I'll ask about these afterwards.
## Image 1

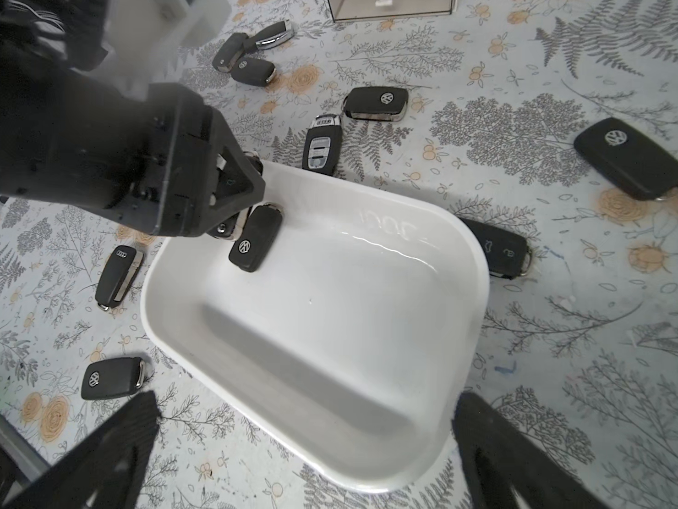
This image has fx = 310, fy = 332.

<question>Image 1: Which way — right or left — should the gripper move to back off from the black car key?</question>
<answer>left</answer>
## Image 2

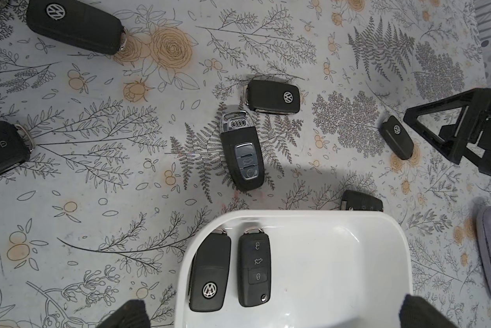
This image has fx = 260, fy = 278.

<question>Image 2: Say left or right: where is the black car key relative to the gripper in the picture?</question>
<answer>left</answer>
